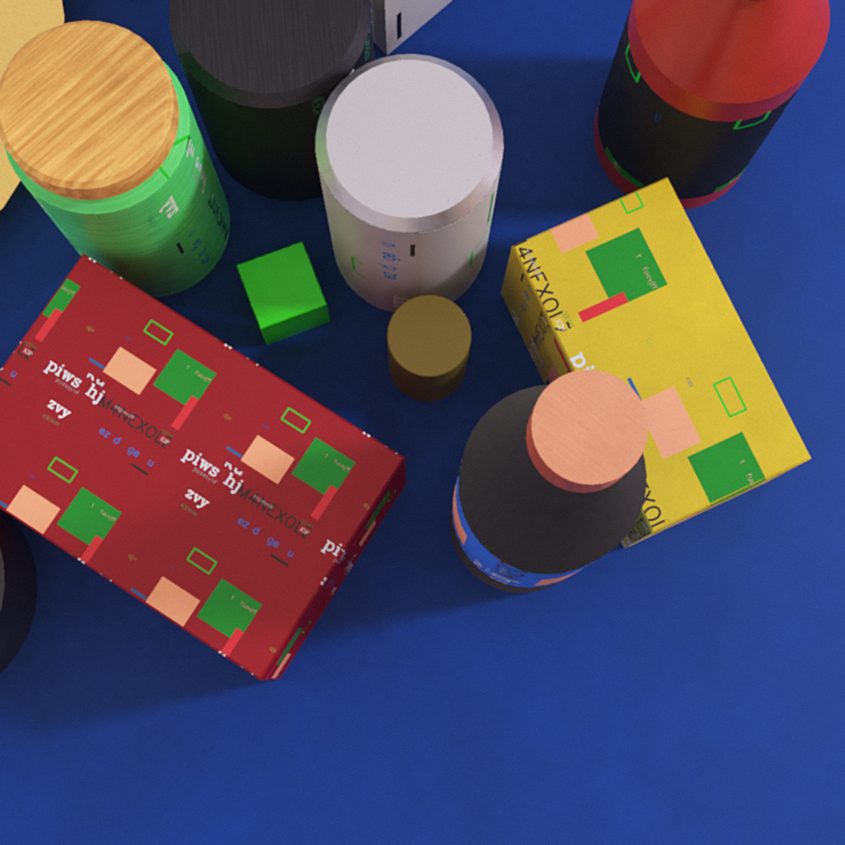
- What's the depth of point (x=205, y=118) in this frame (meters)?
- 0.555 m
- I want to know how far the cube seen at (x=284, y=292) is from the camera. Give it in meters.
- 0.575 m
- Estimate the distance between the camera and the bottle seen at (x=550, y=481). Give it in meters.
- 0.374 m
